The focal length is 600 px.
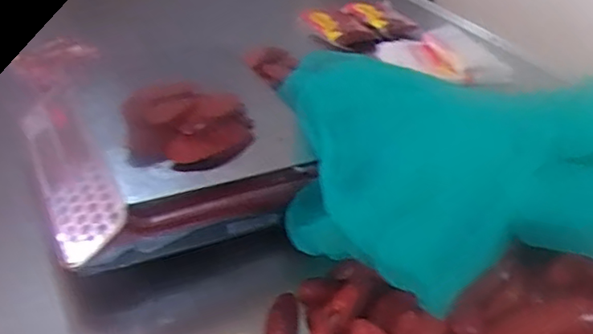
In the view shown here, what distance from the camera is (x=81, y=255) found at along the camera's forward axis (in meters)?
0.642

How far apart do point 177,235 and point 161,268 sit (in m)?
0.041

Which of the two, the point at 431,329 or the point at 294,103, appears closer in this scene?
the point at 431,329

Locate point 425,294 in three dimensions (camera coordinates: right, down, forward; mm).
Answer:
(109, 108, 510)

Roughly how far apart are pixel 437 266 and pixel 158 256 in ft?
1.044

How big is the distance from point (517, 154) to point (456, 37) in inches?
29.35

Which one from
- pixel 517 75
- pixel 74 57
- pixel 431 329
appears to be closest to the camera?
pixel 431 329

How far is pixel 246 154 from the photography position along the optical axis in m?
0.693

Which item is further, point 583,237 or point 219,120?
point 219,120

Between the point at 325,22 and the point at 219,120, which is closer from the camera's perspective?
the point at 219,120

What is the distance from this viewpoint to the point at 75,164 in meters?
0.698

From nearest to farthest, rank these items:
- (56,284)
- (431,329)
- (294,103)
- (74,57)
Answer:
(431,329) < (56,284) < (294,103) < (74,57)

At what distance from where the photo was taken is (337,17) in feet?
3.929

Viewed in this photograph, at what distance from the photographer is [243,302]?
692 mm

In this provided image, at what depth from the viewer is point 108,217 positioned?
2.113 ft

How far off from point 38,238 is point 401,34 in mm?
846

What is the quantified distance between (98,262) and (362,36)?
2.559 feet

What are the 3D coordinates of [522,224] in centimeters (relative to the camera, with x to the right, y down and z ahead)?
(18.9, 4.8, 50.5)

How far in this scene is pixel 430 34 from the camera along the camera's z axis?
1.202 metres

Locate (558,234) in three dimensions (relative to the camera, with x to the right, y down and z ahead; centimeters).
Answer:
(22.6, 5.9, 52.2)

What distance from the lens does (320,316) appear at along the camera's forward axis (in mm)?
625

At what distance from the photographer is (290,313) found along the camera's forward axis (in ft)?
2.096
